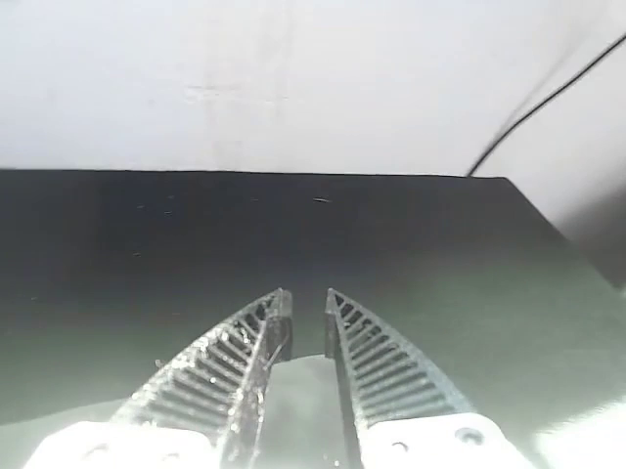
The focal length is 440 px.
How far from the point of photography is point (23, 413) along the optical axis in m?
0.156

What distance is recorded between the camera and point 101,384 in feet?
0.560

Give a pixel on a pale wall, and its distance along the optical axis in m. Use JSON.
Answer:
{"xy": [294, 79], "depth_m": 0.226}

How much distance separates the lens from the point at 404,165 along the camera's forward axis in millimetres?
304

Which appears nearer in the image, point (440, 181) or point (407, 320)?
point (407, 320)

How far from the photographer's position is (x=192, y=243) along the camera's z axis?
22.9 cm

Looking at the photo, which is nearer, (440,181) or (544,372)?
(544,372)

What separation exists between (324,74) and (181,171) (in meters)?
0.100

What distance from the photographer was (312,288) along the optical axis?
23.2 centimetres

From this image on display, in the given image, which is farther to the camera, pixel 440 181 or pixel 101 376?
pixel 440 181

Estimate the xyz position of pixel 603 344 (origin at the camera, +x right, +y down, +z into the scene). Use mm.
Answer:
(170, 66, 267)

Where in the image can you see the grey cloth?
[294, 401]

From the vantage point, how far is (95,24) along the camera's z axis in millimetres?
184

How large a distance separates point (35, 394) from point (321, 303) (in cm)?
12.5

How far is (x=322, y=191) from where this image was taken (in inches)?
11.21

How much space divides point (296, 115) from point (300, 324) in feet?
0.372

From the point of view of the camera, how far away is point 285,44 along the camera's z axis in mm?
212

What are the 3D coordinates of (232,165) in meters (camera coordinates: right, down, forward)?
(-0.054, -0.041, 0.263)
